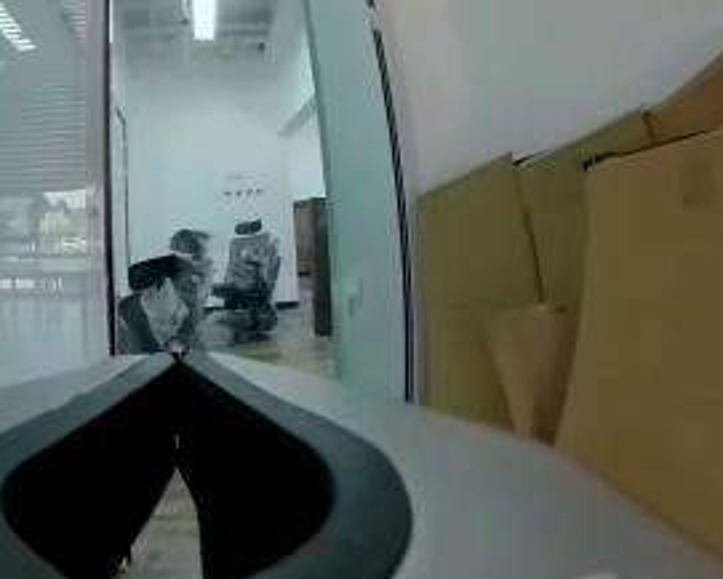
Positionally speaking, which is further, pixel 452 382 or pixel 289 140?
pixel 289 140

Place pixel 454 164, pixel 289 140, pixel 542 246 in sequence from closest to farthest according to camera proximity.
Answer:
pixel 542 246
pixel 454 164
pixel 289 140

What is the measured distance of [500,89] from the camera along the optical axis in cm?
107.9

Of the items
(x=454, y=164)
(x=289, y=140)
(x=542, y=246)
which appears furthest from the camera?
(x=289, y=140)

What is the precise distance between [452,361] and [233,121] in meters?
3.752

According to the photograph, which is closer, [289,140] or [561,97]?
[561,97]

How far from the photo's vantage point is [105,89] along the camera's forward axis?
2.681 ft

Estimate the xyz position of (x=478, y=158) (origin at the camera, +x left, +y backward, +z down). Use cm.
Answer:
(-36.3, -122.1, -36.3)

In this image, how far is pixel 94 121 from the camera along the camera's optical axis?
0.822 metres

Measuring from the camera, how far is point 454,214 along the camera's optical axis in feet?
3.285

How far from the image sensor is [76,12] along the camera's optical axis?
73.1 cm

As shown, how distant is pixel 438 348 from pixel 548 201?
423 millimetres

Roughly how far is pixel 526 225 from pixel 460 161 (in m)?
0.481

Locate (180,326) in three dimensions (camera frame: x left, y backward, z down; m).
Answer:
(0.904, -1.999, 0.233)

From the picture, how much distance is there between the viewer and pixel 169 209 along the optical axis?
3744 millimetres

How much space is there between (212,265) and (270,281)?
1084mm

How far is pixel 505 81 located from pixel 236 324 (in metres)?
2.797

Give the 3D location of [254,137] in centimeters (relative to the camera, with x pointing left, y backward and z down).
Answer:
(106.3, -399.4, -158.9)

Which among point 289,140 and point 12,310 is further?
point 289,140

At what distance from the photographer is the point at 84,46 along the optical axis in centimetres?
76.5

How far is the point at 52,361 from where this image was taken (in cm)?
89.0

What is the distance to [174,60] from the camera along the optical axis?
351.1cm

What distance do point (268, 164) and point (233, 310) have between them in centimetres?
171.5
